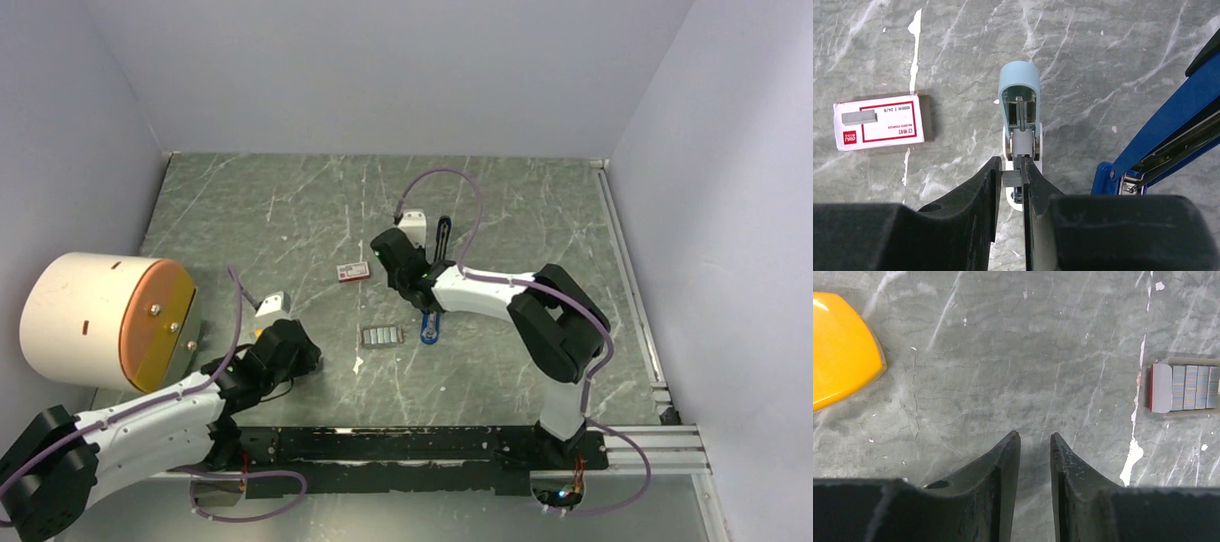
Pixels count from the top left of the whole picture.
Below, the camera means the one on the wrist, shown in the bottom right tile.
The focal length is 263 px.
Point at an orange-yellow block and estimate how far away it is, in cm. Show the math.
Pixel: (824, 350)
Edge pixels: (837, 295), (837, 401)
Span in the image = 401 - 295 = 106 px
Physical span ≈ 4.3 cm
Depth = focal length × physical span / span in the image = 263 × 4.3 / 106 = 10.7 cm
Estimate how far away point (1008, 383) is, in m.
0.153
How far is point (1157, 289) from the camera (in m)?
0.190
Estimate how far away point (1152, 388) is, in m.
0.186
